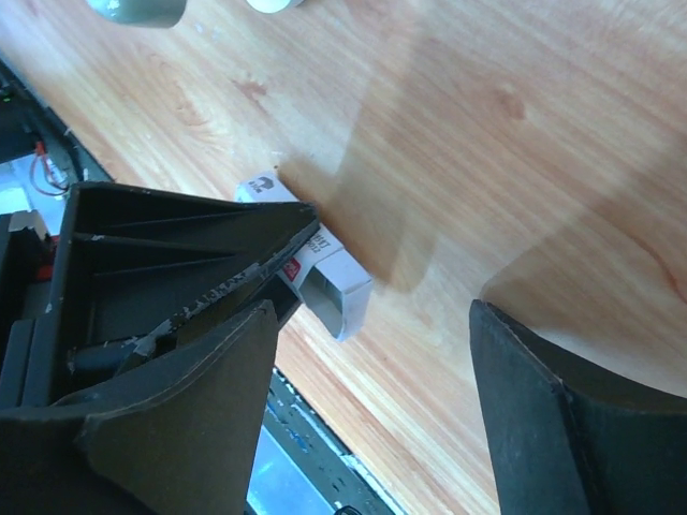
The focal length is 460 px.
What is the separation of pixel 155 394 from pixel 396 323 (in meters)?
0.125

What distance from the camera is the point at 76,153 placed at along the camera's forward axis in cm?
44.5

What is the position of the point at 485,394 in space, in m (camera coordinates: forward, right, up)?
(0.119, 0.038, -0.036)

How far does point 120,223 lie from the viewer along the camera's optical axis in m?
0.159

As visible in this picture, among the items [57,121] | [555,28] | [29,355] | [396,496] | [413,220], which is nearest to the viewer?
[555,28]

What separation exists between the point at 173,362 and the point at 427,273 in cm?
9.2

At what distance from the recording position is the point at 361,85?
0.139 metres

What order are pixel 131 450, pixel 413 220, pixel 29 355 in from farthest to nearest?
pixel 413 220 > pixel 29 355 > pixel 131 450

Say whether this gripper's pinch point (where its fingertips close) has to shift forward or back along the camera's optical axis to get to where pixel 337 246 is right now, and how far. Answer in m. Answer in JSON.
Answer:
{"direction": "forward", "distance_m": 0.027}

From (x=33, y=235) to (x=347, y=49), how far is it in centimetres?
10.9

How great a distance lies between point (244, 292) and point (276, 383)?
21.2cm

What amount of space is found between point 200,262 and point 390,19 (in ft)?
0.306

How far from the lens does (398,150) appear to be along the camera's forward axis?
0.141m

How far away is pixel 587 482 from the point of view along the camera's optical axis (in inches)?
2.43

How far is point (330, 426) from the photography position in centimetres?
31.1

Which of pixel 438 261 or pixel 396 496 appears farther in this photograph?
pixel 396 496

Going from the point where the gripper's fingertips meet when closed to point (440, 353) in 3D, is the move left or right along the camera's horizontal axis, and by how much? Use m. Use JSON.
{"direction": "right", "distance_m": 0.034}

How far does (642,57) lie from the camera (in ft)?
0.269

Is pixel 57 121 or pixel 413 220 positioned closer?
pixel 413 220

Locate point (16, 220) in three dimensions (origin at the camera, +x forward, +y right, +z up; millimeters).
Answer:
(143, -97, 11)

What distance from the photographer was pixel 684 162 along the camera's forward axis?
85 mm

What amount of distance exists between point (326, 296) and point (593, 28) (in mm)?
121

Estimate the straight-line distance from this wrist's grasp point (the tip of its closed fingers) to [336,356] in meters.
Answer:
0.106

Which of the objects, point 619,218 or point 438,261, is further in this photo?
point 438,261

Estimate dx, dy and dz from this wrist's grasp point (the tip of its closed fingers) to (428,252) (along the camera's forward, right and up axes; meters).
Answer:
(0.004, 0.025, 0.019)

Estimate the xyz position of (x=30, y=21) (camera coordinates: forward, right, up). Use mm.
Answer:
(355, -232, 176)

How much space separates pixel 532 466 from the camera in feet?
0.273
